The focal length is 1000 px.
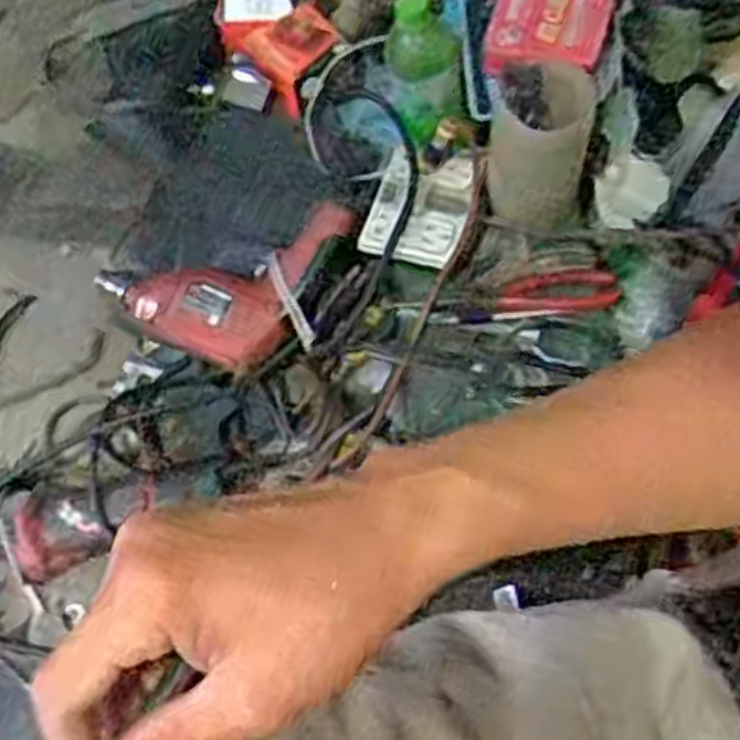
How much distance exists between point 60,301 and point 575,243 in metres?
0.496

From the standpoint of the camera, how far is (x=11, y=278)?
3.211 feet

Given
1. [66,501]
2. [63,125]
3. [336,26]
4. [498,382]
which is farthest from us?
[63,125]

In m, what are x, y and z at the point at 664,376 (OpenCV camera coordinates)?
(0.110, 0.002, 0.374)

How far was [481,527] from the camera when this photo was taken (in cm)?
32.5

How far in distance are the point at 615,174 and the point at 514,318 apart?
0.566 ft

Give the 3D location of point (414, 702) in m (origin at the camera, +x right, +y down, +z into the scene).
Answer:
(0.018, 0.137, 0.410)

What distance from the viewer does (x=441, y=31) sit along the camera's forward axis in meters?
0.859

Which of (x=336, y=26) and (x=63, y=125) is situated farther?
(x=63, y=125)

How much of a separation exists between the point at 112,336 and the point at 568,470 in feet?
2.248

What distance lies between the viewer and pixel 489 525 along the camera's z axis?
12.84 inches

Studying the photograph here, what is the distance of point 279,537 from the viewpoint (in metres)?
0.311

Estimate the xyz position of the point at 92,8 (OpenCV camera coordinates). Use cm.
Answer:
(-31.3, -40.8, 112.3)

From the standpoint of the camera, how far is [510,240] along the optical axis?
2.633 feet

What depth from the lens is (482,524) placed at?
0.325 metres

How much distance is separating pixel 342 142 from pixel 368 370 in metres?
0.236

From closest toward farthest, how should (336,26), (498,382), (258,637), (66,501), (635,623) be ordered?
(258,637), (635,623), (498,382), (66,501), (336,26)

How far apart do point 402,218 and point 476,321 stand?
0.356ft

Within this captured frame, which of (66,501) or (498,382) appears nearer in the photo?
(498,382)

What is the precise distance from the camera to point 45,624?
0.828 metres

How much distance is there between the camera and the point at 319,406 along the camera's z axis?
0.855 meters

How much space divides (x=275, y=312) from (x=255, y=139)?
0.211 m

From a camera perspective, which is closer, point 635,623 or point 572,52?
point 635,623
